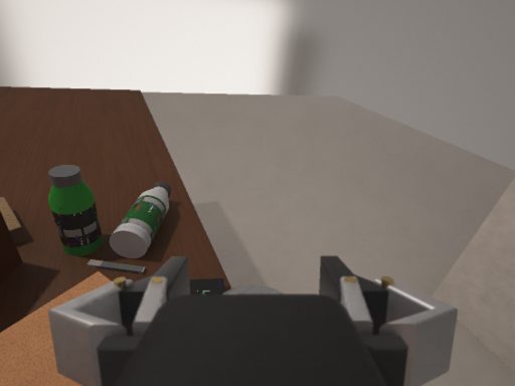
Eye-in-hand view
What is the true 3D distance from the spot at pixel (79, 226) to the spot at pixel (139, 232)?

about 2.7 inches

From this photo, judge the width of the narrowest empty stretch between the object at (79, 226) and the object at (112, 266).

about 0.6 inches

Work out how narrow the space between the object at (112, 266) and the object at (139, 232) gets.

about 0.6 inches

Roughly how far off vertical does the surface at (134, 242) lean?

about 0°

